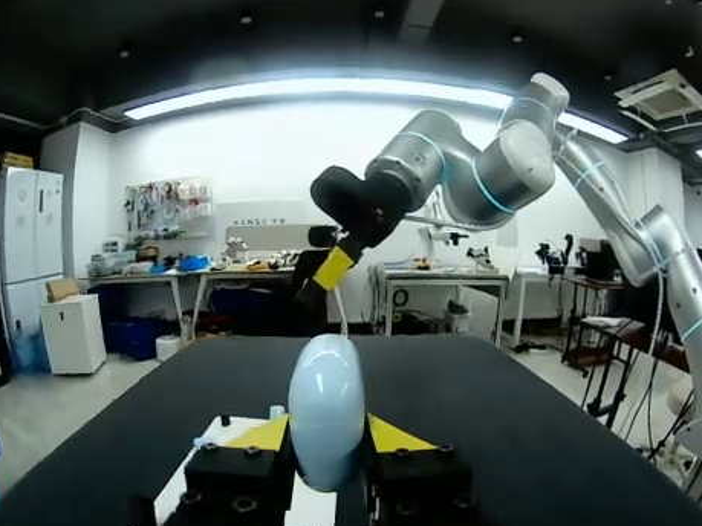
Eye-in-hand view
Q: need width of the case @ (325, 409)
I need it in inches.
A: 0.9 inches
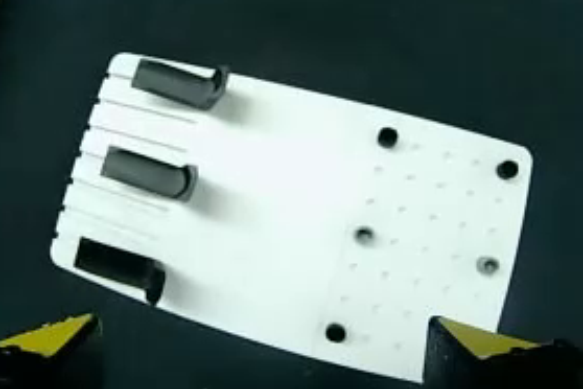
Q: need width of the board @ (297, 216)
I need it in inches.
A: 6.3 inches
